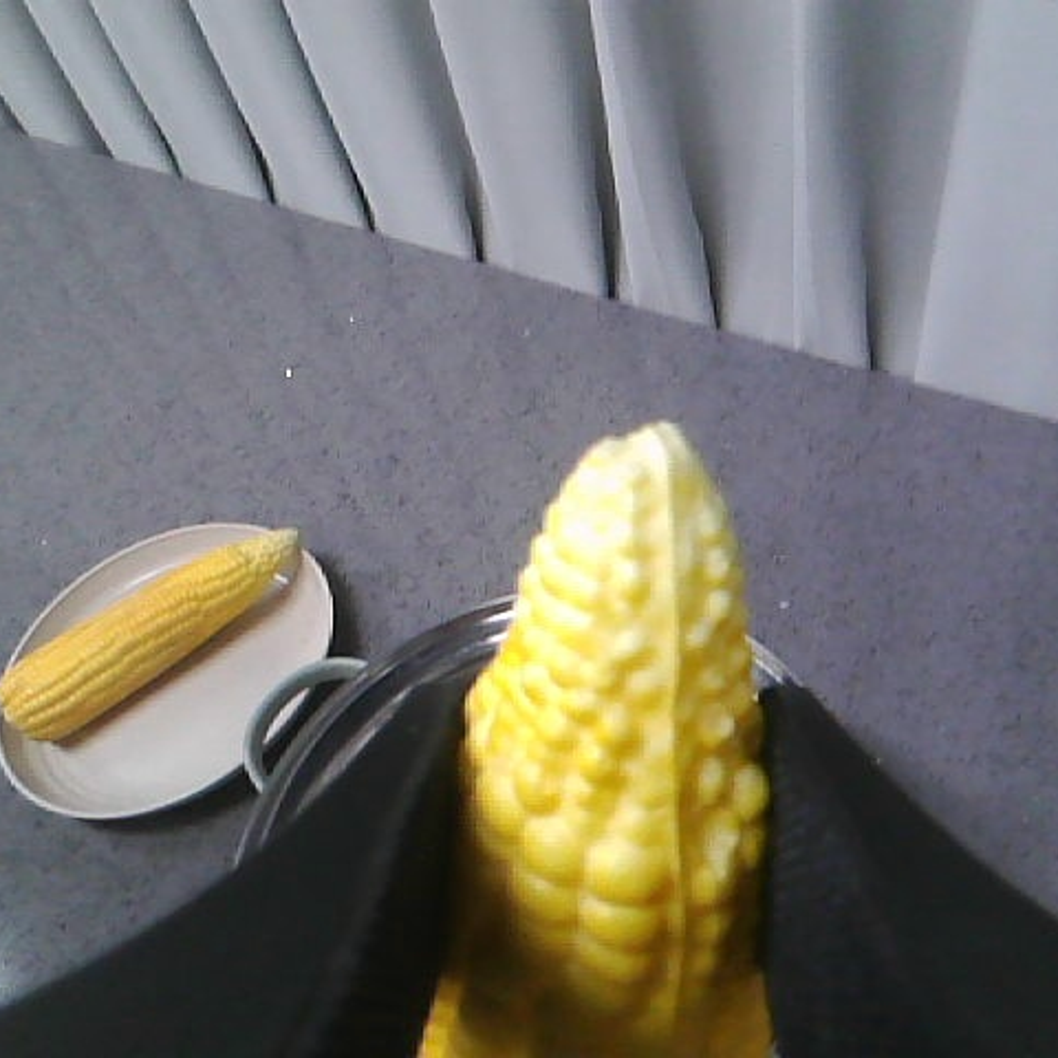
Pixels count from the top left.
the corn at (x=109, y=655) how wide
Use mm. Digits only. 45
